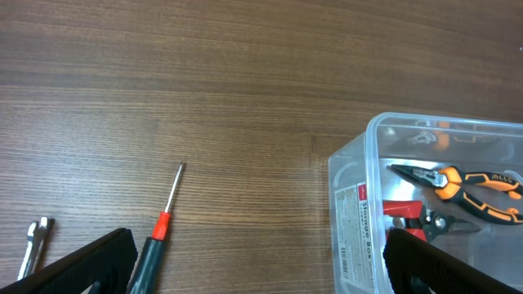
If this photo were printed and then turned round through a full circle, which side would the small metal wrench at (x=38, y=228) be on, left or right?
left

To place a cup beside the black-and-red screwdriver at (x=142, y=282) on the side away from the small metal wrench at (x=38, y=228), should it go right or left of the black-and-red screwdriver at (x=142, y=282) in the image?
right

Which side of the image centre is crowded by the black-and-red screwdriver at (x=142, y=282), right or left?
left

